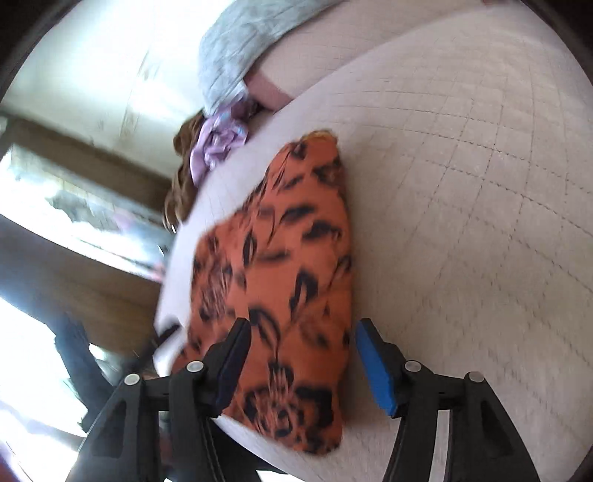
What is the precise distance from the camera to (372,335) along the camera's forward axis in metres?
0.098

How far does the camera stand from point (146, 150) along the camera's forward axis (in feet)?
3.386

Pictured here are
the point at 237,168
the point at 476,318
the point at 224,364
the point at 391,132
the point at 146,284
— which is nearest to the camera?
the point at 224,364

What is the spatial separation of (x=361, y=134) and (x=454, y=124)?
0.395ft

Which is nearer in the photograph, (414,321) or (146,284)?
(414,321)

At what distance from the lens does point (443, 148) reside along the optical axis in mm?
159

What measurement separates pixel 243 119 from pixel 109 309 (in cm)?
108.9

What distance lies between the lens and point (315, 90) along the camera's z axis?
43.0 centimetres

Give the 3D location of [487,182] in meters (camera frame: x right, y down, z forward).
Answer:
(0.139, -0.057, 0.122)

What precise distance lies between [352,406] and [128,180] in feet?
4.850

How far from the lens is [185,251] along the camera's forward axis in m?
0.613

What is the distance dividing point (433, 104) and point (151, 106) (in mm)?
1267

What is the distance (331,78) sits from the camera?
410 mm

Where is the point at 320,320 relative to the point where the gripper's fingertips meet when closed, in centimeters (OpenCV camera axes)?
(1.2, 0.5, 2.0)

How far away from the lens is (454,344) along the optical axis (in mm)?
105

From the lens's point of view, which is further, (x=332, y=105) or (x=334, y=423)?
(x=332, y=105)

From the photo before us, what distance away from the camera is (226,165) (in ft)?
2.131

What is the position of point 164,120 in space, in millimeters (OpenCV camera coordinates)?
(-738, -740, 899)

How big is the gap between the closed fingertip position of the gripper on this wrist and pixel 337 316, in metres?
0.033

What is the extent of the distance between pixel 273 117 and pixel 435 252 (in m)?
0.584

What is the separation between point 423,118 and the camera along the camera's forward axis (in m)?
0.190

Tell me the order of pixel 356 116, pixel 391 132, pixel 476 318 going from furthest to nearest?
pixel 356 116 → pixel 391 132 → pixel 476 318

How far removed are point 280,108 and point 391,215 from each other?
534mm

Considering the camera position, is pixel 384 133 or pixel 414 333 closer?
pixel 414 333

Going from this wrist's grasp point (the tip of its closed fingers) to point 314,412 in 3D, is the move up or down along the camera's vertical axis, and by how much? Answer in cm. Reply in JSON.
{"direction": "down", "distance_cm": 6.7}

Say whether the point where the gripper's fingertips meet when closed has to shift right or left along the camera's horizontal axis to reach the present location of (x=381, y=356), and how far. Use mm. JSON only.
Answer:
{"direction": "right", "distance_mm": 31}

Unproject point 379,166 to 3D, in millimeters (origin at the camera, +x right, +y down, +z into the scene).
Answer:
(77, -91, 205)
